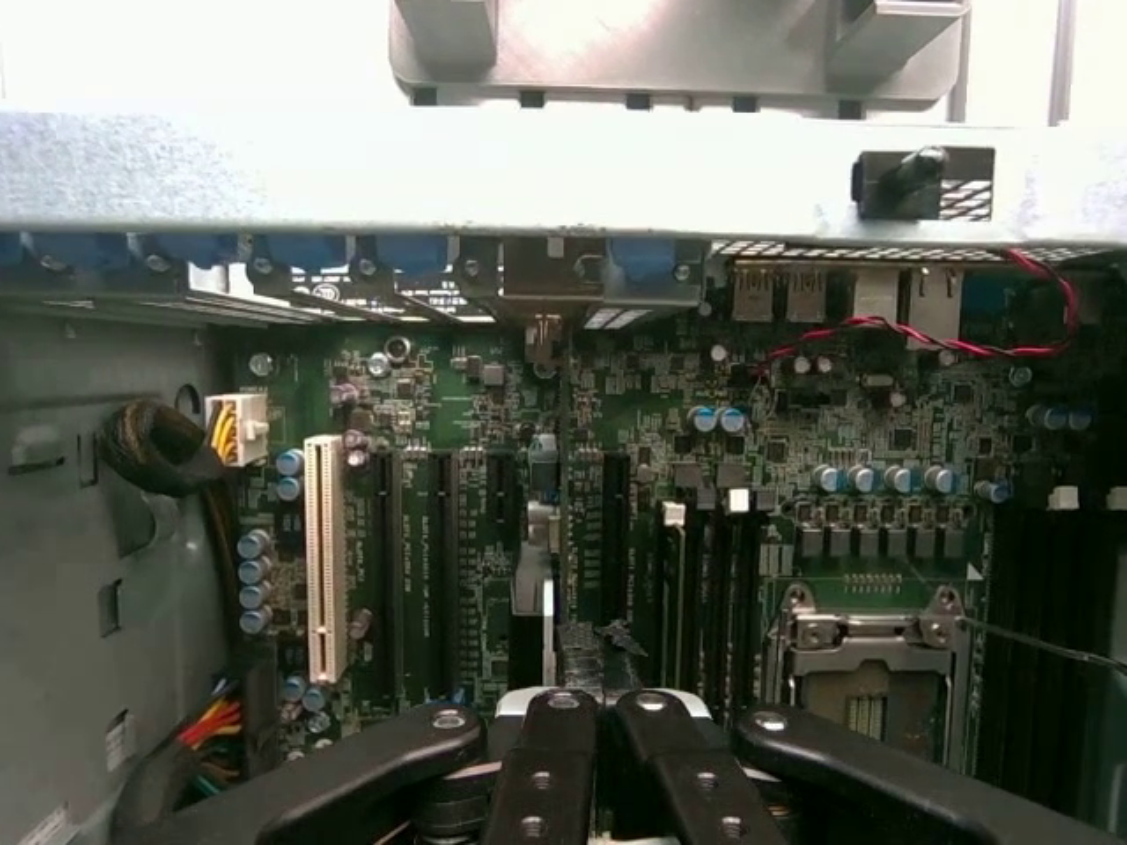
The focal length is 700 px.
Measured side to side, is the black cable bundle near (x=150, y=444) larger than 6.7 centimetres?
no

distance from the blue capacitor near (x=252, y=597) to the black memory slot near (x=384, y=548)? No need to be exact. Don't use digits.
five centimetres

